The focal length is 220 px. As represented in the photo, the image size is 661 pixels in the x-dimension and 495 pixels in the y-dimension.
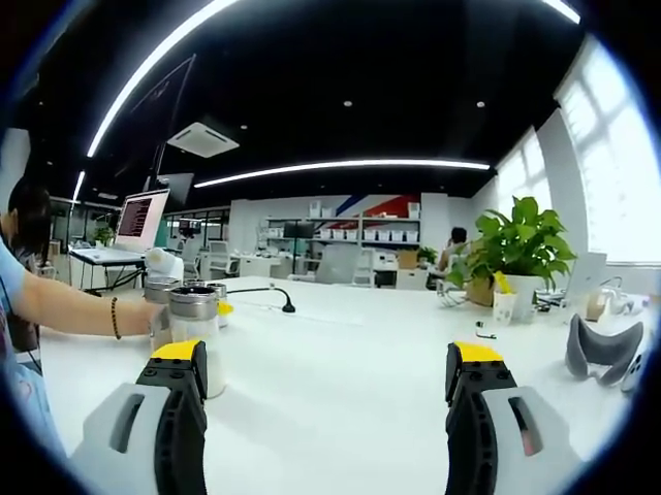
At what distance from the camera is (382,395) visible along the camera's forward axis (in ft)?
0.695

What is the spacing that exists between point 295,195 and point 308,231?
1.981m

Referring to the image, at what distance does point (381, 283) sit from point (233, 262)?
2540 millimetres

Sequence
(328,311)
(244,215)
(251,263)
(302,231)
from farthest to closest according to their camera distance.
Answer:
(244,215) → (302,231) → (251,263) → (328,311)

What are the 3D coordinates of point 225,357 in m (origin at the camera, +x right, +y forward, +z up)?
(-0.158, 0.278, -0.171)

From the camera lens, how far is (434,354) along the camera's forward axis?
0.316 m

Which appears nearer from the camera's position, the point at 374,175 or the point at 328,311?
the point at 328,311

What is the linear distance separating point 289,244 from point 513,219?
5.221m

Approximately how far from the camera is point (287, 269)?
170.12 inches

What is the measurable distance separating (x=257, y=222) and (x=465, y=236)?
15.517 feet

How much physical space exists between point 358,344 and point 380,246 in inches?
191.04

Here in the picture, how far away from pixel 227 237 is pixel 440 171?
5.306 metres

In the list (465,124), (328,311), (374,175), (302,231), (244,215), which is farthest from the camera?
(244,215)

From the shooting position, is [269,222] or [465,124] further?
[269,222]

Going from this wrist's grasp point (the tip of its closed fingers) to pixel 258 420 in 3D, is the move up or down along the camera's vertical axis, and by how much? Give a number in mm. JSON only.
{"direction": "down", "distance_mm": 116}

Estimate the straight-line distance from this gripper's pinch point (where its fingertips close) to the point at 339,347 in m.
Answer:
0.268

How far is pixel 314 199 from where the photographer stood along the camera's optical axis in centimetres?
563.0

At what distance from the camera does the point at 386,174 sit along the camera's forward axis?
4.671 m

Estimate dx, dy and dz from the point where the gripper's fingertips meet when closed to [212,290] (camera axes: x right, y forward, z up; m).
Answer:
(-0.136, 0.079, 0.009)

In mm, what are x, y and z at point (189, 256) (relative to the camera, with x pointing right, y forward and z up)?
(-1978, 2655, -136)

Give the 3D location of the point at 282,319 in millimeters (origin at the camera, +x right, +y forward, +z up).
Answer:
(-113, 511, -180)

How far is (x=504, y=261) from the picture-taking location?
19.21 inches

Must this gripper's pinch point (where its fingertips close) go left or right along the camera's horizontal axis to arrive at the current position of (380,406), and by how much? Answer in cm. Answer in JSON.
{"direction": "right", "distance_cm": 4.7}

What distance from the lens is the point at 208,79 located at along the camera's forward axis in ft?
5.145

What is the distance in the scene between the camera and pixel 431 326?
470mm

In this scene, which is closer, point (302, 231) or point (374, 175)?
point (302, 231)

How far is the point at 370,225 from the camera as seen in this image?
17.180ft
